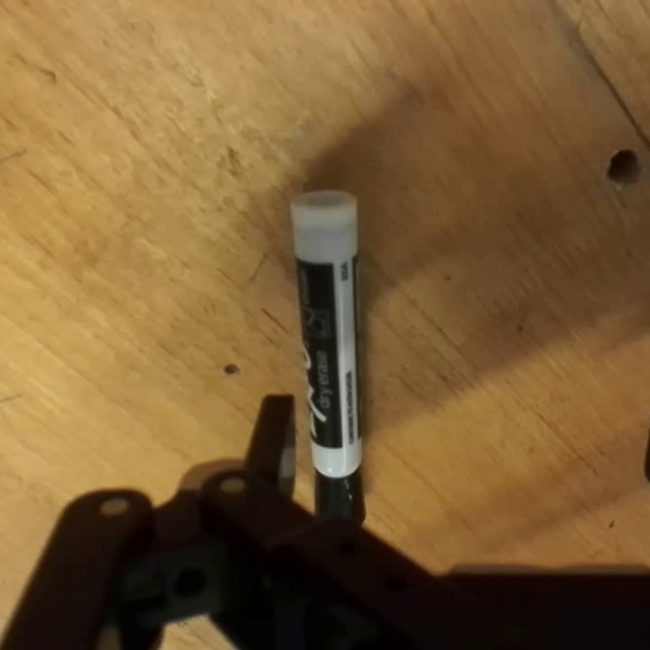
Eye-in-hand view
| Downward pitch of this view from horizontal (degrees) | 62° |
